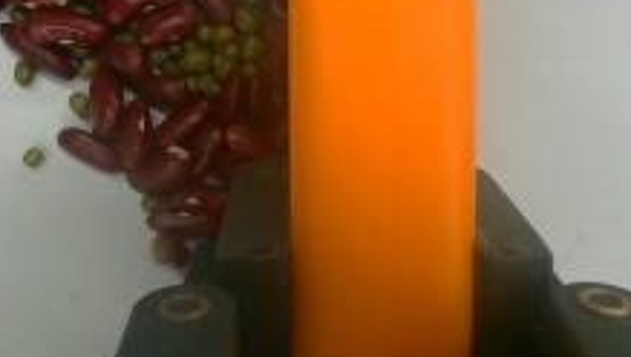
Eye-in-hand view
Tell me the depth offset from point (113, 136) to point (600, 33). Answer in cm. No need to be exact. Return JSON. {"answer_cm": 2}
ok so point (286, 249) and point (59, 87), which one is further away from the camera in this shot
Return JSON. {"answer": "point (59, 87)"}
Report the depth value at point (84, 191). Answer in cm. No need to be exact. Return JSON. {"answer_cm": 13}
what is distance of point (41, 105) to the camera
Answer in cm. No need to be exact. Return JSON. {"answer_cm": 13}
Determine the distance from point (600, 33) to point (59, 87). Answer in cm. No need to be exact. Return JSON. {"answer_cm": 13}
Can you tell how far point (7, 122) is from the camera? Answer in cm. No need to be exact. Return JSON. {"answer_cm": 13}
